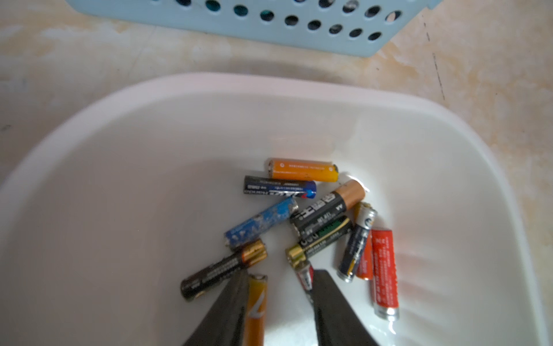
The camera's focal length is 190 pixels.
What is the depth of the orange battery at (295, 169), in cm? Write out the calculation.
Real span: about 4.4 cm
Edge pixels: (268, 168), (338, 172)
Span in the image = sqrt((338 - 268)^2 + (172 - 168)^2) = 70 px
Distance from the camera = focal length * real span / span in the image = 190 * 4.4 / 70 = 11.9 cm
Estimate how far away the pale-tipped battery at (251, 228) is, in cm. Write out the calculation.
Real span: about 4.5 cm
Edge pixels: (225, 244), (296, 203)
Span in the image = sqrt((296 - 225)^2 + (244 - 203)^2) = 82 px
Distance from the camera = focal length * real span / span in the image = 190 * 4.5 / 82 = 10.4 cm
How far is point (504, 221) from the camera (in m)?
0.078
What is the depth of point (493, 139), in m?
0.186
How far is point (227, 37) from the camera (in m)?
0.131
